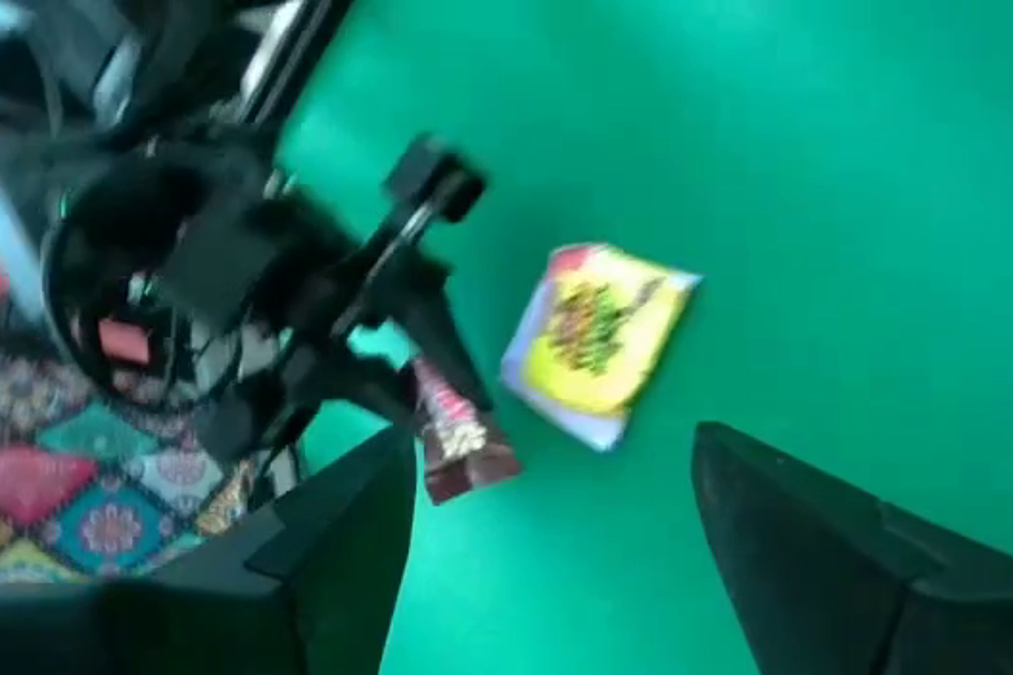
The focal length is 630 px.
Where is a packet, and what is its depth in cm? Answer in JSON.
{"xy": [597, 336], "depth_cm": 27.3}
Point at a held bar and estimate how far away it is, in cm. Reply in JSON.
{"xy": [459, 440], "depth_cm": 26.5}
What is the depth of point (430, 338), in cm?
27.9
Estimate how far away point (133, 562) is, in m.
1.984
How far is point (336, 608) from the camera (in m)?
0.065
